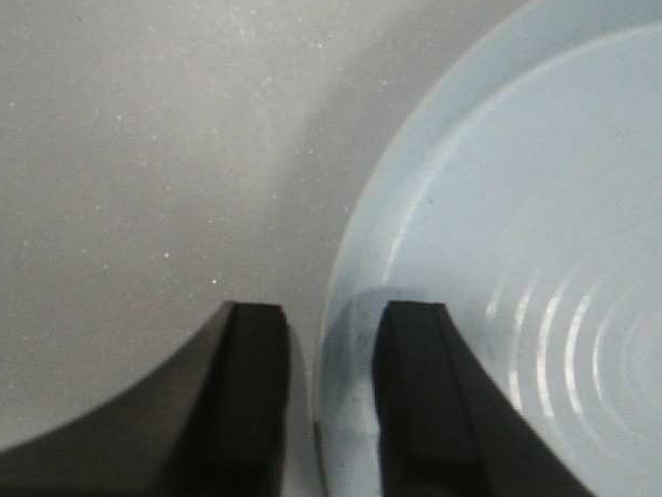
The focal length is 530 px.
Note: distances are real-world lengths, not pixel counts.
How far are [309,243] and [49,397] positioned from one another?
68mm

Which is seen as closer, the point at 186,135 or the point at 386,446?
the point at 386,446

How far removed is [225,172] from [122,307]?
0.039m

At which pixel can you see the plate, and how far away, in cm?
(556, 206), 12.2 cm

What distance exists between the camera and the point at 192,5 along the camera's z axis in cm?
11.7

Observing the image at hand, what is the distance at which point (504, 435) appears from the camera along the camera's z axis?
75 millimetres

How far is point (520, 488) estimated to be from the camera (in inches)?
2.58

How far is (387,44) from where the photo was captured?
4.68 inches

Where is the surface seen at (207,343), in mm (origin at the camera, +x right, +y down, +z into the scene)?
(-22, 16, 95)

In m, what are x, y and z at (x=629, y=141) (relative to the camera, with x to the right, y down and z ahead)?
(0.068, -0.024, 0.121)

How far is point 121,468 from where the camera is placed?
62 mm

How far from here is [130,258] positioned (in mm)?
122

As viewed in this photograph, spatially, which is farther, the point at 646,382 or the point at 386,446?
the point at 646,382

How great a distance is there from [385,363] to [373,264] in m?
0.025

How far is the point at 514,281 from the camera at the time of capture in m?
0.124

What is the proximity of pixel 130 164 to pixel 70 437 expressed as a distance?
6.8cm

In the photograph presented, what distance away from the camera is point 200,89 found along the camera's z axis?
11.9 centimetres

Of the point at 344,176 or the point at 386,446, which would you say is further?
the point at 344,176
